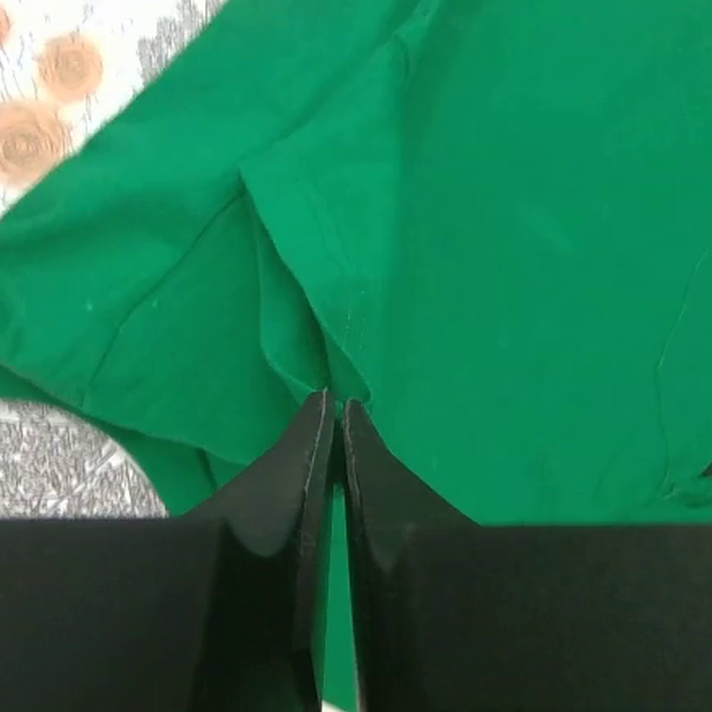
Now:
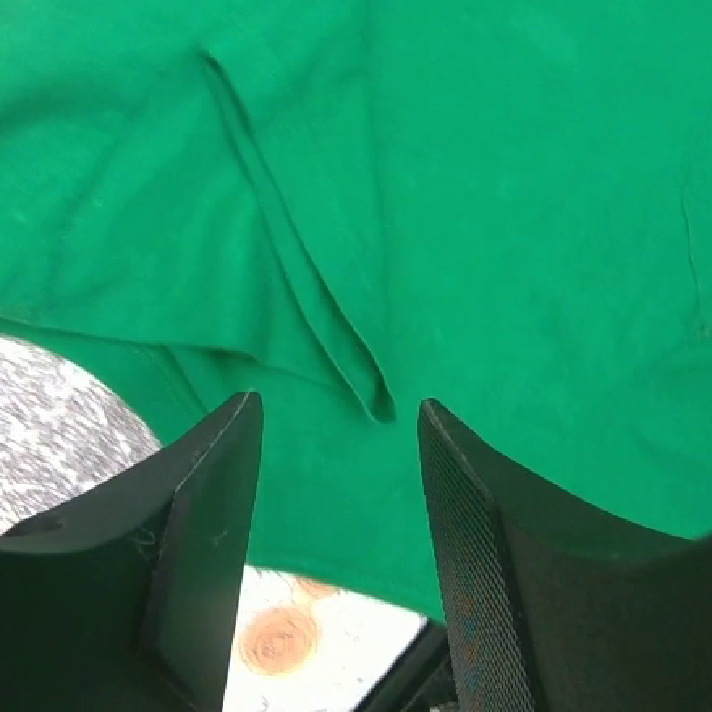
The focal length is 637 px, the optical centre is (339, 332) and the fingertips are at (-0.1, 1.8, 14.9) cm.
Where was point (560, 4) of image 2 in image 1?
[558, 204]
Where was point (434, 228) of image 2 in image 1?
[438, 369]
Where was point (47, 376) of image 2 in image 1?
[88, 451]
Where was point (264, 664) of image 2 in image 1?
out of view
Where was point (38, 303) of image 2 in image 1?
[85, 384]
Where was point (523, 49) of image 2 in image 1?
[525, 234]
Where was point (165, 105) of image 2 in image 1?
[225, 233]
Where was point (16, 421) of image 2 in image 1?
[51, 488]
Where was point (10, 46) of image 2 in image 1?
[115, 171]
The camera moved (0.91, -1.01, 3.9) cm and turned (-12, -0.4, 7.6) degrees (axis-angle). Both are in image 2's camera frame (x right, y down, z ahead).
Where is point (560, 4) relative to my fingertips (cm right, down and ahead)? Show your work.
Same point in image 1: (558, 204)
Lens distortion: small, but there's too little parallax to triangulate reliably
Estimated depth: about 26.6 cm
Right of the camera: about 9.3 cm
Down from the camera: about -13.9 cm
From the fingertips = (right, down, depth) - fingertips = (9.3, -13.9, 26.6) - (-0.1, 1.8, 14.9) = (9.4, -15.7, 11.7) cm
Would closing now pinch that exact spot? no
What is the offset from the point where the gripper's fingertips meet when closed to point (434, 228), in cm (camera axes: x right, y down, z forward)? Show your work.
Same point in image 1: (438, 369)
Lens distortion: small
Without the rotation = (438, 369) rotated by (12, 0.4, -7.6) degrees = (439, 221)
Shift in y = 221 - 228 = -7 px, too small to triangulate
Estimated depth: about 27.4 cm
Right of the camera = (x - centre x) * depth / focal length = (434 - 339) * 27.4 / 637 = 4.1 cm
Down from the camera = (y - centre y) * depth / focal length = (228 - 332) * 27.4 / 637 = -4.5 cm
From the fingertips = (right, down, depth) - fingertips = (4.1, -4.5, 27.4) - (-0.1, 1.8, 14.9) = (4.2, -6.3, 12.5) cm
Would closing now pinch that exact spot? no
